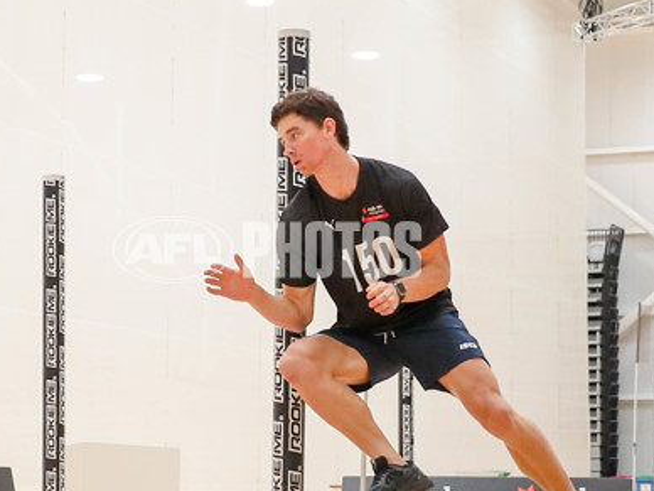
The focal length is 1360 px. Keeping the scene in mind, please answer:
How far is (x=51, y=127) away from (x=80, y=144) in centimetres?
28

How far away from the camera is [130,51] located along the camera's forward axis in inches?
444

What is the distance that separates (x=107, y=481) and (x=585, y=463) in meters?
9.51

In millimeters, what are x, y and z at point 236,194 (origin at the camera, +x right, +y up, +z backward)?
(-789, 443, -11924)

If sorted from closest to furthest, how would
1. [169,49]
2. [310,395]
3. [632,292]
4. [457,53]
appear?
[310,395], [169,49], [457,53], [632,292]

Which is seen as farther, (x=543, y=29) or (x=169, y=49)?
(x=543, y=29)

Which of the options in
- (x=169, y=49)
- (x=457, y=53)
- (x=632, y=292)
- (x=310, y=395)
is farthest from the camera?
(x=632, y=292)

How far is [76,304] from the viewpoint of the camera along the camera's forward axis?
10753 mm

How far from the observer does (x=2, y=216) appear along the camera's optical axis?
34.2 feet

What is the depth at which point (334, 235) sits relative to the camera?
15.3 ft

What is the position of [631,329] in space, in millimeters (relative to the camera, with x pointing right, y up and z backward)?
(4614, -1280, -20927)

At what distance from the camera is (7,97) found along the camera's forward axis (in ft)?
34.4

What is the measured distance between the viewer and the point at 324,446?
12755 mm

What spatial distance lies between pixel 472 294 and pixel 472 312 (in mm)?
211

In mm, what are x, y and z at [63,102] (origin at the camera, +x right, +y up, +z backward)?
(-2098, 1140, -10784)

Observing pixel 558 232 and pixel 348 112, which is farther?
pixel 558 232

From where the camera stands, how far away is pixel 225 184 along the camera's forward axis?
38.8 ft

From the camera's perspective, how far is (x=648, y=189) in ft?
68.7

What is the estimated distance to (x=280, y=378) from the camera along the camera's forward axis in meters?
6.08

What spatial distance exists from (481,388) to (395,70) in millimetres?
10101

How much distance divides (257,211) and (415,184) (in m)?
7.46

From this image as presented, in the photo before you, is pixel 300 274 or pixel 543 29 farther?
pixel 543 29

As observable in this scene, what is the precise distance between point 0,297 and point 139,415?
4.92 ft
